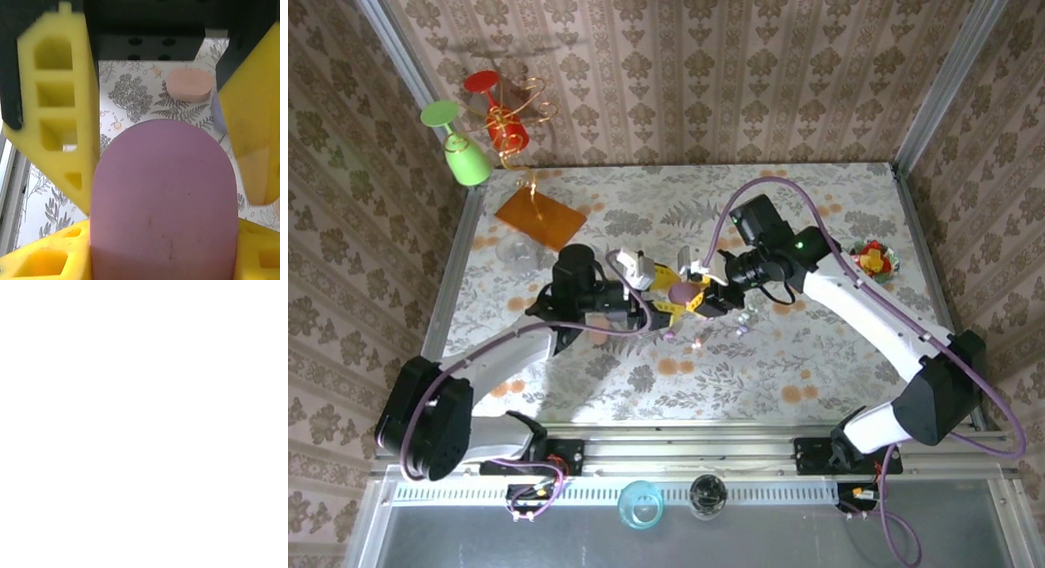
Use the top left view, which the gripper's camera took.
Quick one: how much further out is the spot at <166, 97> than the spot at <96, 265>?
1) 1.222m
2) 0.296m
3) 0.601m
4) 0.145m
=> 2) 0.296m
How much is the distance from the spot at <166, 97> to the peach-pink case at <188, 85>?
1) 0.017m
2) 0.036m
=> 2) 0.036m
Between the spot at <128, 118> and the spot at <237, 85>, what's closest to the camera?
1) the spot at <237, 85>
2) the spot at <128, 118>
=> 1) the spot at <237, 85>
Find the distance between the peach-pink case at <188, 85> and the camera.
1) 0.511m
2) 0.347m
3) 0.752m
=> 2) 0.347m
